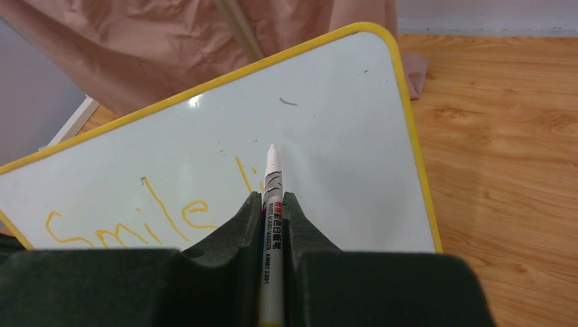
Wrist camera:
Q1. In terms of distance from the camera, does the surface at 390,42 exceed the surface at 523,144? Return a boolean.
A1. false

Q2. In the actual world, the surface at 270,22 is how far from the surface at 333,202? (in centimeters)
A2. 22.8

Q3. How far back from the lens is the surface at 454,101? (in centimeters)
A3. 40.9

